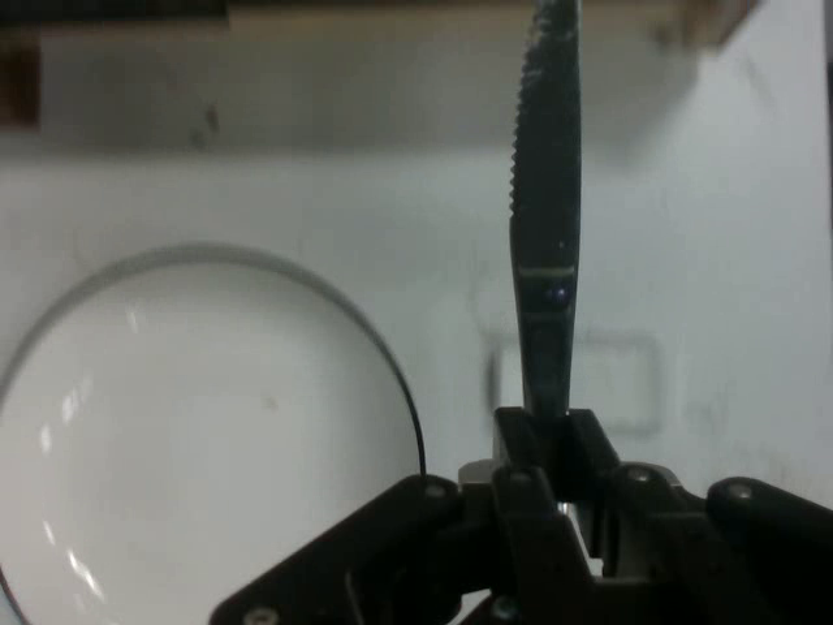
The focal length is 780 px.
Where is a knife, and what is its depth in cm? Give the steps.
Pixel: (544, 261)
Opposite edges: (512, 209), (579, 210)
Size in pixels = sqrt((579 - 512)**2 + (210 - 209)**2) = 67 px
Actual size ~ 1.4 cm
Depth = focal length * actual size / size in pixels = 780 * 1.4 / 67 = 16.3 cm
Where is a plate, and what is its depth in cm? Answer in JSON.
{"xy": [194, 442], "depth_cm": 33.4}
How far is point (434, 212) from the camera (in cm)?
34.3
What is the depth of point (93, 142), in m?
0.35
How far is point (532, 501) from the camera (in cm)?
12.6
